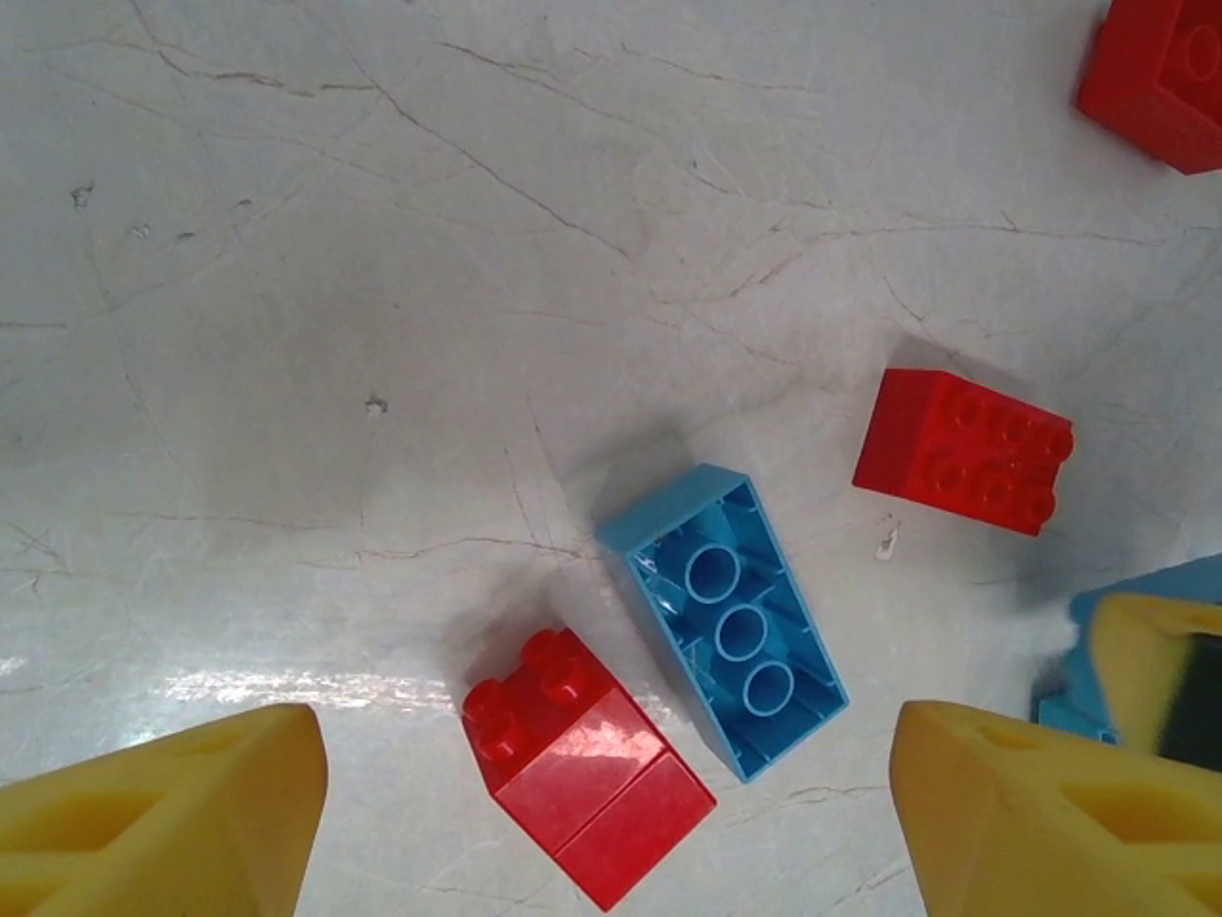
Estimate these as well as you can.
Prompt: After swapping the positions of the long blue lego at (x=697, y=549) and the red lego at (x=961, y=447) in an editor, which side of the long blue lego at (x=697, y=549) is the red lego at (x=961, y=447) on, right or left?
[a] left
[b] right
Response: a

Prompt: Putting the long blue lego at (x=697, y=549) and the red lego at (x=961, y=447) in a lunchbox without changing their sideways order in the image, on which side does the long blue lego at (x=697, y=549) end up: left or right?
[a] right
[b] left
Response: b

